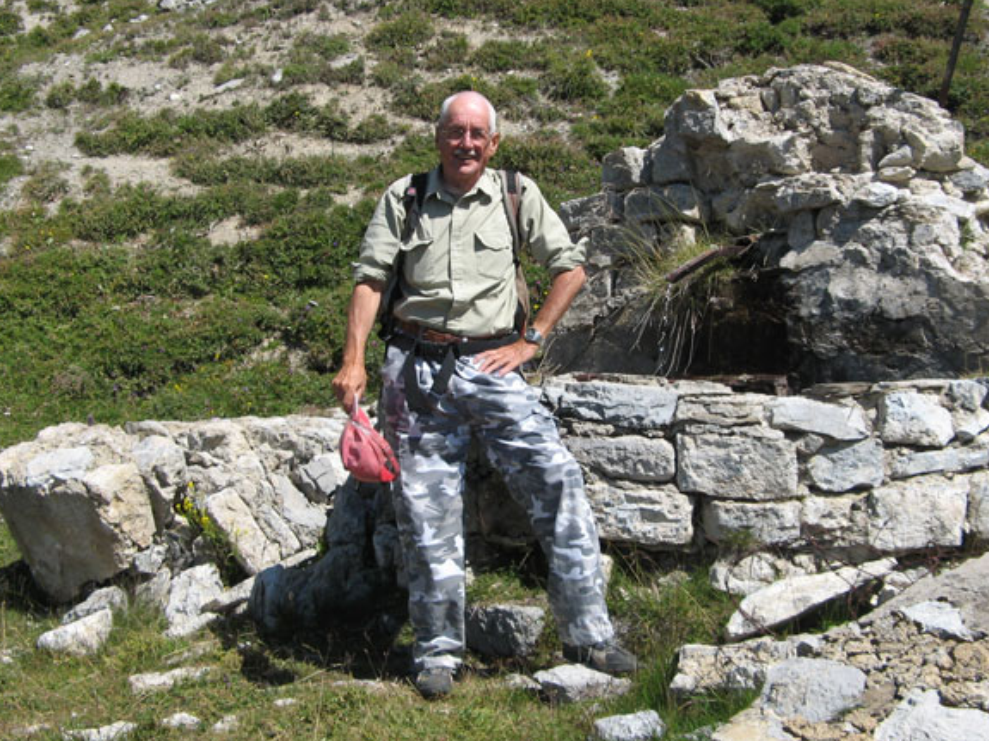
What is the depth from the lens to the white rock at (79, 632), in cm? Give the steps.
Edges: (37, 648), (113, 618)
Actual size parallel to the image plane ≈ 41.7 cm
Size in the image = sqrt((113 - 37)^2 + (648 - 618)^2) = 82 px
Focal length ≈ 960 px
Distance = focal length * actual size / size in the image = 960 * 41.7 / 82 = 488.2 cm
